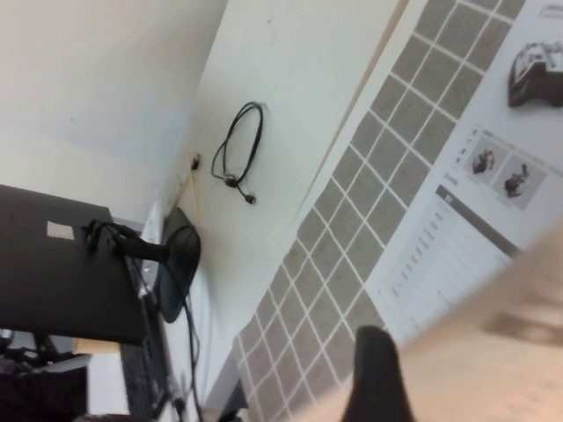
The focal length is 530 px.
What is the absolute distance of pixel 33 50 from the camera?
1.033m

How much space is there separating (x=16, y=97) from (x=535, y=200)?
1.042 m

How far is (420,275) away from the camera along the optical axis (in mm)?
410

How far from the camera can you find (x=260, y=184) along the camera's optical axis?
0.699 m

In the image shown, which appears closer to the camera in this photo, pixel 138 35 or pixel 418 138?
pixel 418 138

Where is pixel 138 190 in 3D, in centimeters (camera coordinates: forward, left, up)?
(129.3, 34.2, 7.9)

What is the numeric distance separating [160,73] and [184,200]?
34.2 centimetres

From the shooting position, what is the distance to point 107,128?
1177 mm

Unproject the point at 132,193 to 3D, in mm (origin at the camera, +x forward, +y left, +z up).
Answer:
(1294, 357, 70)

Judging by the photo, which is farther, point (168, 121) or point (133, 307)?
point (168, 121)

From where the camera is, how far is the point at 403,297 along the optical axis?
421 mm

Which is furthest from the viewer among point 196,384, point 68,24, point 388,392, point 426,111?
point 68,24

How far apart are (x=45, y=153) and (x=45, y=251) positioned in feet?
1.574

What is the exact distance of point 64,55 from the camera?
1.057 meters

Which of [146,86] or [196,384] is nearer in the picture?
[196,384]

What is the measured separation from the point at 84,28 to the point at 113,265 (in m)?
0.508

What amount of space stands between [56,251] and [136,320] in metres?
0.177

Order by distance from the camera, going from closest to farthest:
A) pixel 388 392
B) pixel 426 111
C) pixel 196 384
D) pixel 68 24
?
pixel 388 392 → pixel 426 111 → pixel 196 384 → pixel 68 24

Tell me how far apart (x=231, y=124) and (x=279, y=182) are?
220 mm

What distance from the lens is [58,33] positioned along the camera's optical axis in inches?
40.50

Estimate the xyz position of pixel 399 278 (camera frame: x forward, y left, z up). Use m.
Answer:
(0.430, -0.096, -0.045)

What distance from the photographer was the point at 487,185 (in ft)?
1.205

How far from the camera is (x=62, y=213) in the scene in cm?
91.0
